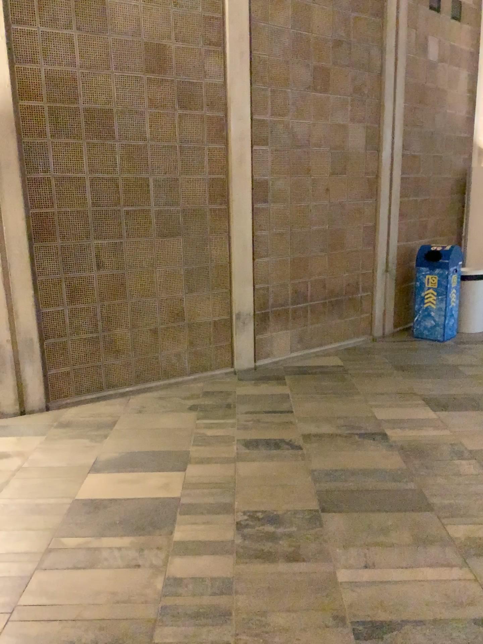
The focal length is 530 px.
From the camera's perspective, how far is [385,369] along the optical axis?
197 inches

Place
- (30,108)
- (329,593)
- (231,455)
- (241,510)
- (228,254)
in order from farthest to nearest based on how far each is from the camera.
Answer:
(228,254) > (30,108) > (231,455) > (241,510) > (329,593)

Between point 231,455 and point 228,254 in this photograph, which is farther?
point 228,254

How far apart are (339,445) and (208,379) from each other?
163cm

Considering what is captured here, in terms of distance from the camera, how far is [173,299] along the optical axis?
4.68 metres

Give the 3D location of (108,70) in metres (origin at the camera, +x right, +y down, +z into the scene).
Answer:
(-1.01, -1.86, 4.05)

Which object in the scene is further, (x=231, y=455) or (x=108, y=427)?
(x=108, y=427)

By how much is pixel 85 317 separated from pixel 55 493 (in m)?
1.63

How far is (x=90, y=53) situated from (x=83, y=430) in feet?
9.17

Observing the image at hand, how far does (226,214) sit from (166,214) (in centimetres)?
58

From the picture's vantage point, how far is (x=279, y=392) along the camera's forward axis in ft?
14.9

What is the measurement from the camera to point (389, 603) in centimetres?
218

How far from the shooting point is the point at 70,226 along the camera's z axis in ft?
13.6

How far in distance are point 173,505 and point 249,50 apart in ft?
12.3

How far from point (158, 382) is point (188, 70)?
8.68ft

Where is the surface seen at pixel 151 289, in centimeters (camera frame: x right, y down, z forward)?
(-77, -22, 456)

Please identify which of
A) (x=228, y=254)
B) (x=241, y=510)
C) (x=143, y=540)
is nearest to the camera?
(x=143, y=540)

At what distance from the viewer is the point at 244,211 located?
482 centimetres

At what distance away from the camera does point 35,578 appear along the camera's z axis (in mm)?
2369

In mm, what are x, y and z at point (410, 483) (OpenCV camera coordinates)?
(978, 969, 3076)

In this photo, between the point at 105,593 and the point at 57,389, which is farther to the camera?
the point at 57,389

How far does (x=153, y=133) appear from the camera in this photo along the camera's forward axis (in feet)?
14.1

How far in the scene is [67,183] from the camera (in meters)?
4.07
